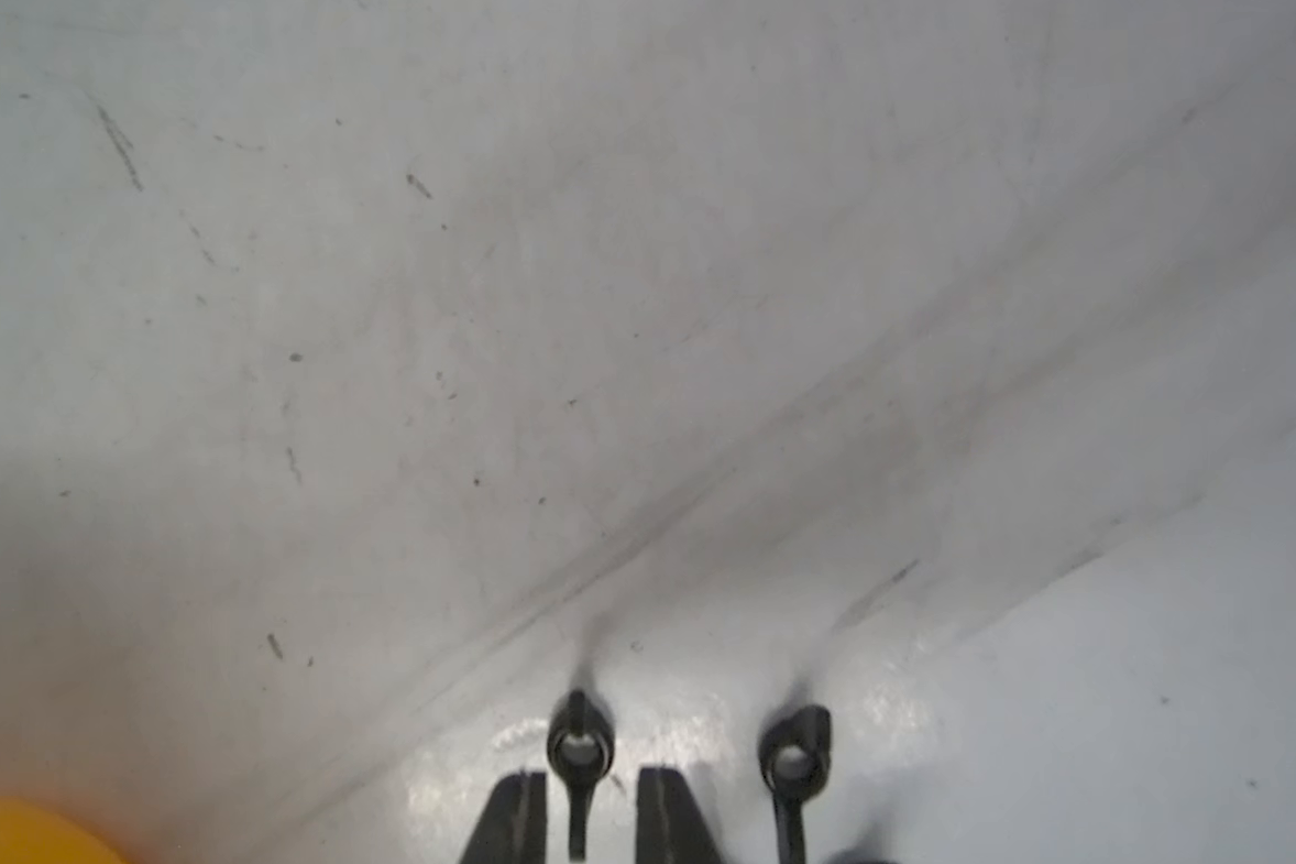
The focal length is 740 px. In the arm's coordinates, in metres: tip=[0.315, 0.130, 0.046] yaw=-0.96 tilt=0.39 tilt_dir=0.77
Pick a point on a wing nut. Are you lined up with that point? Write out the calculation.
Wing nut: pixel (578, 744)
Going straight down, the gripper lands at: (615, 690)
Gap right in the image: about -0.006 m
Gap up in the image: about -0.009 m
Image right, in the arm's axes = (cos(yaw), sin(yaw)) = (cos(-0.96), sin(-0.96)) = (0.574, -0.819)
Image up, in the arm's axes = (-sin(yaw), cos(yaw)) = (0.819, 0.574)
Move = gap right * image right + gap up * image up = -0.006 * (0.574, -0.819) + (-0.009) * (0.819, 0.574) = (-0.011, 0.000) m
Target = tip + move = (0.315, 0.130) + (-0.011, 0.000) = (0.304, 0.130) m
Length of the move = sqrt((-0.011)^2 + 0.000^2) = 0.011 m
Lined up (within 0.02 m)? 0.011 < 0.02, so yes
